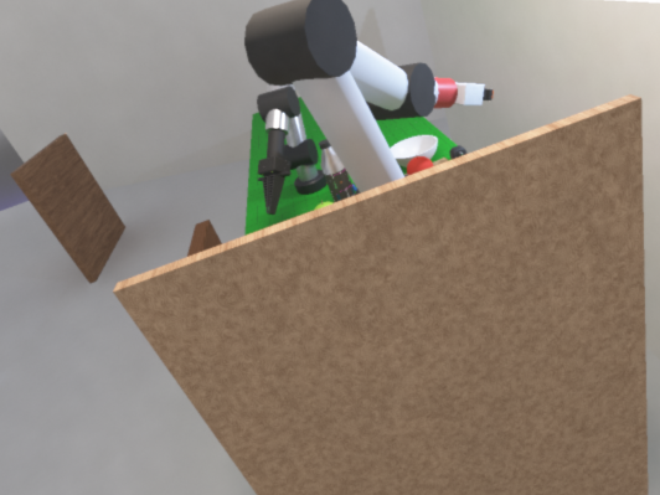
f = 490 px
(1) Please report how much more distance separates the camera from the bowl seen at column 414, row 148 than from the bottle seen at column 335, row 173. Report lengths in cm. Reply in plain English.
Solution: by 20 centimeters
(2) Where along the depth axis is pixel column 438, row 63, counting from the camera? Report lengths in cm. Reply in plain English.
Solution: Roughly 243 centimeters.
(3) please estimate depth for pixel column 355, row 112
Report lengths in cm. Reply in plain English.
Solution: Close to 70 centimeters.
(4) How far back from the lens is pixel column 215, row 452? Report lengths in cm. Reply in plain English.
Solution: It's about 166 centimeters away.
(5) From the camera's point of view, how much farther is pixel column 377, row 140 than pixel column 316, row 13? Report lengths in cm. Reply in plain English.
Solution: 15 centimeters more distance.
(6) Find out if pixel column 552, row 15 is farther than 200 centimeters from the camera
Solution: No.
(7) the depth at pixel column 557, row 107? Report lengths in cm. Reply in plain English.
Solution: About 141 centimeters from the camera.
